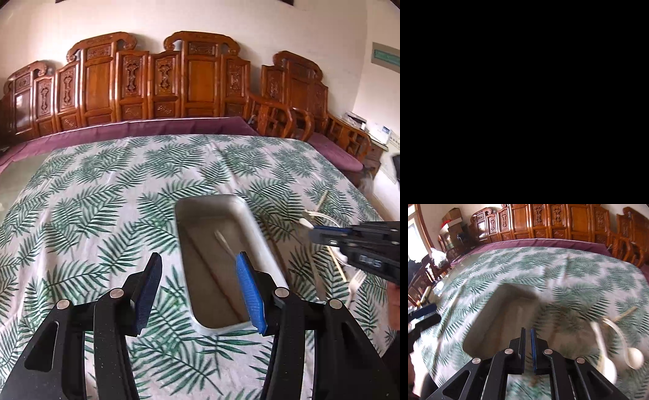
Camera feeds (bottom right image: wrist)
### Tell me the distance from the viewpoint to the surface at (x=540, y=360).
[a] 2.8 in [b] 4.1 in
[a] 2.8 in

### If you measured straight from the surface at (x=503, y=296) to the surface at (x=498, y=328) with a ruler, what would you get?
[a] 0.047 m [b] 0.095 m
[b] 0.095 m

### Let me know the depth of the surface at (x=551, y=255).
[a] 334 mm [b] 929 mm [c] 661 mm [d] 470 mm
[d] 470 mm

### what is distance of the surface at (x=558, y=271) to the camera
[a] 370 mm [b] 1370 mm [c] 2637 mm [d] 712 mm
[a] 370 mm

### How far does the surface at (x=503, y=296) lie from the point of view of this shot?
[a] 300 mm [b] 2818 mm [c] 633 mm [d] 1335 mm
[a] 300 mm

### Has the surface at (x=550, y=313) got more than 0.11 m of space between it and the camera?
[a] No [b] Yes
[b] Yes

